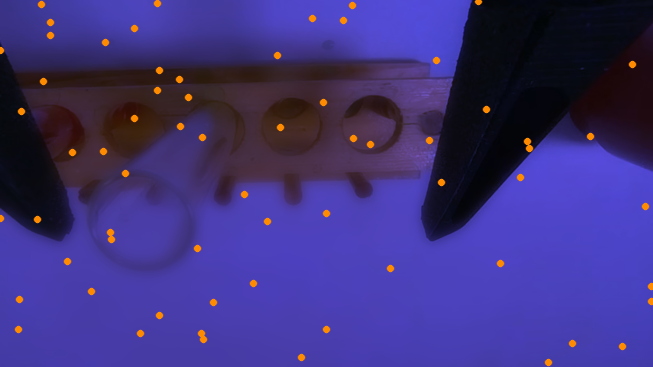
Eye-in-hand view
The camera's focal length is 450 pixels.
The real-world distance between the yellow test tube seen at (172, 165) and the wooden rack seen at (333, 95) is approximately 3.9in.
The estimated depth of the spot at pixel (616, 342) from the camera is 13.6in.
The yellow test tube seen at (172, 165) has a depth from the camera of 3.2in.
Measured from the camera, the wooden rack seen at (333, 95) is 6.8in away.
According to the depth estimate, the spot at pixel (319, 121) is 7.0in from the camera.
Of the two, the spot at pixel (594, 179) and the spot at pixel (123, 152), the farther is the spot at pixel (594, 179).
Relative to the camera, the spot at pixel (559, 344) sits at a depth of 13.4in.
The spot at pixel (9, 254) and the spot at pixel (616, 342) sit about 17.0in from each other.
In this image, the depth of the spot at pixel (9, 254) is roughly 10.7in.
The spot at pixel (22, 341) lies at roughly 11.6in from the camera.
